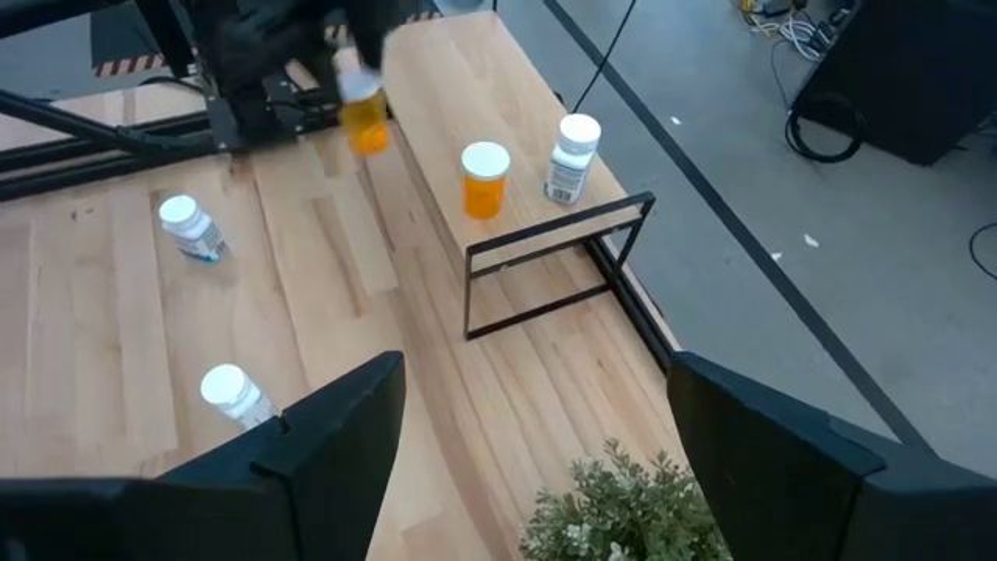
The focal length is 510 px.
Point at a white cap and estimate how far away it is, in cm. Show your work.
Pixel: (486, 161)
Endpoints: (461, 161), (510, 161)
Span in pixels = 510 − 461 = 49 px
True span ≈ 4.5 cm
Depth = focal length × true span ÷ span in pixels = 510 × 4.5 ÷ 49 = 46.8 cm
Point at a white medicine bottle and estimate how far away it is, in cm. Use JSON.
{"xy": [229, 390], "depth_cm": 47.1}
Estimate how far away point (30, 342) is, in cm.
56.4
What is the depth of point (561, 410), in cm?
57.3
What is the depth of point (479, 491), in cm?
52.1
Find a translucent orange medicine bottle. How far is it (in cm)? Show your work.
Pixel: (365, 103)
Endpoints: (359, 69), (366, 153)
Span in pixels = √((366 − 359)² + (153 − 69)²) = 84 px
True span ≈ 8.0 cm
Depth = focal length × true span ÷ span in pixels = 510 × 8.0 ÷ 84 = 48.6 cm
